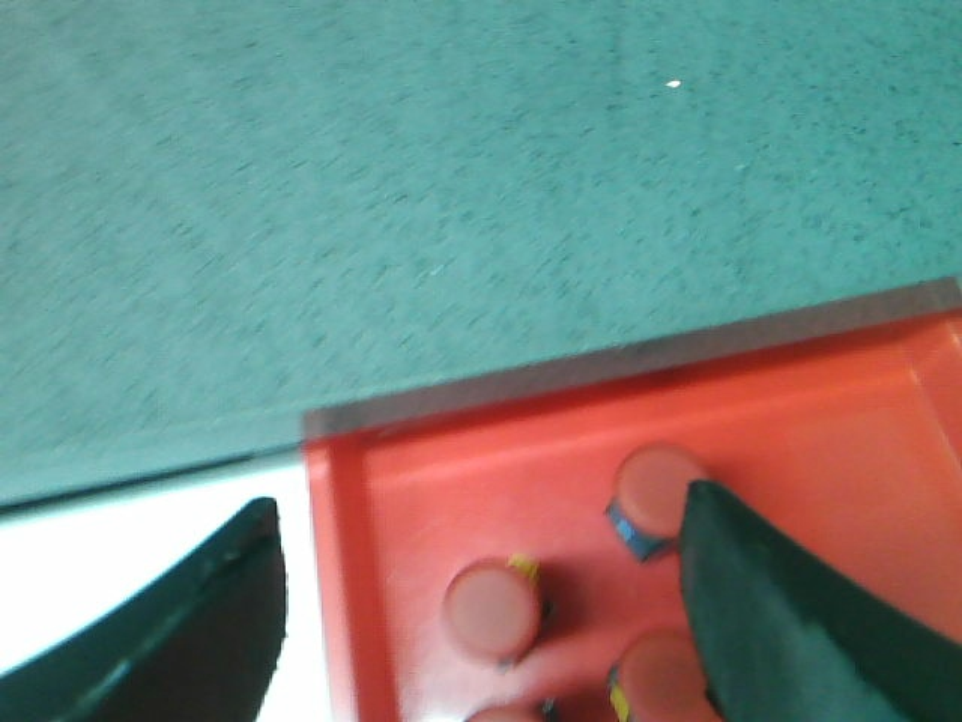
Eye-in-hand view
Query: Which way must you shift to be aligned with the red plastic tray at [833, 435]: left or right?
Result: Right.
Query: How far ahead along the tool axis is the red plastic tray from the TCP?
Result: 22.3 centimeters.
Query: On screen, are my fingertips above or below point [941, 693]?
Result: Above.
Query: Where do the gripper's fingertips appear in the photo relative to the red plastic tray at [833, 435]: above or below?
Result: Below.
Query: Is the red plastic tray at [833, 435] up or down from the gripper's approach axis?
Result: Down.
